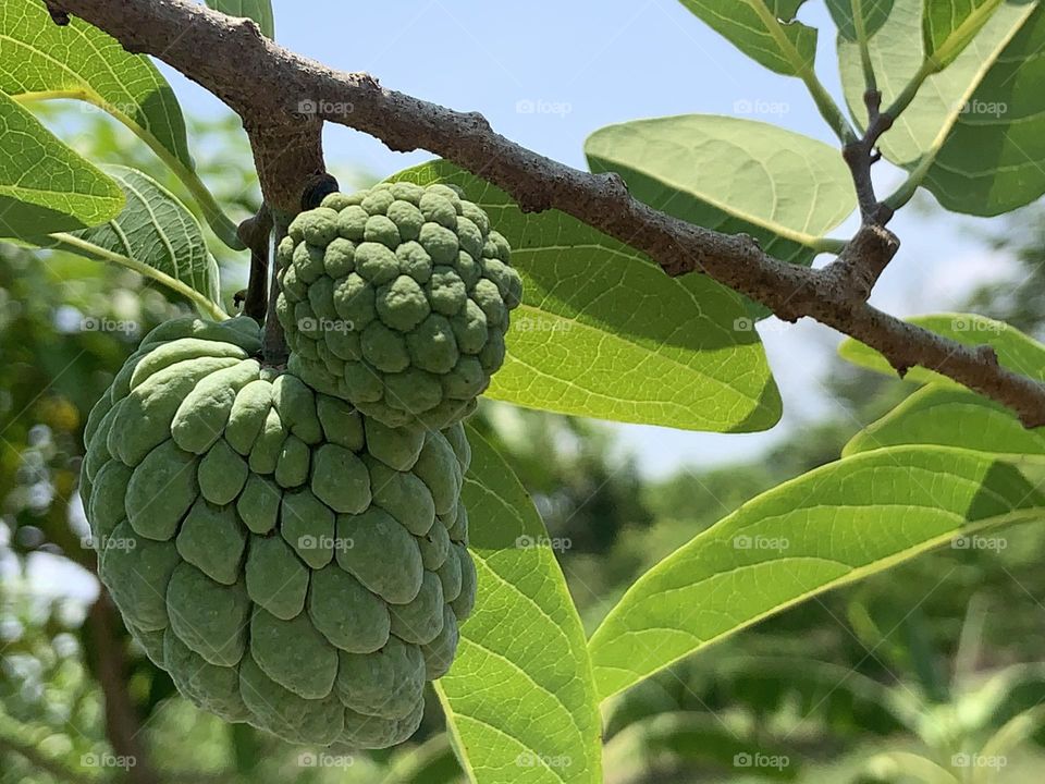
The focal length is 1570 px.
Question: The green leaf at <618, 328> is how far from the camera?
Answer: Roughly 34.3 centimetres

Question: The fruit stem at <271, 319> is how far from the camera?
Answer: Roughly 29.0 centimetres

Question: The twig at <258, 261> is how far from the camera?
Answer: Roughly 30.9 centimetres

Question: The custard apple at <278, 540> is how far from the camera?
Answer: Roughly 27.1 centimetres

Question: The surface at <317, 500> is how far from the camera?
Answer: Roughly 27.1 centimetres

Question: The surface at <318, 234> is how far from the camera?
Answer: Roughly 26.5 centimetres

